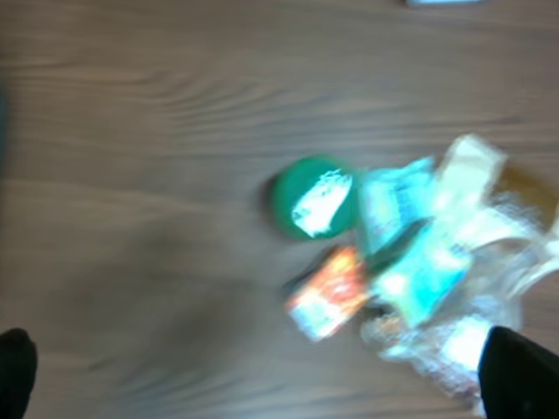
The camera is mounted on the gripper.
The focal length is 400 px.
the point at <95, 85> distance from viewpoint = 37.5 centimeters
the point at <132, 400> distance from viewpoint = 36.4 centimeters
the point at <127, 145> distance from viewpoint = 37.6 centimeters
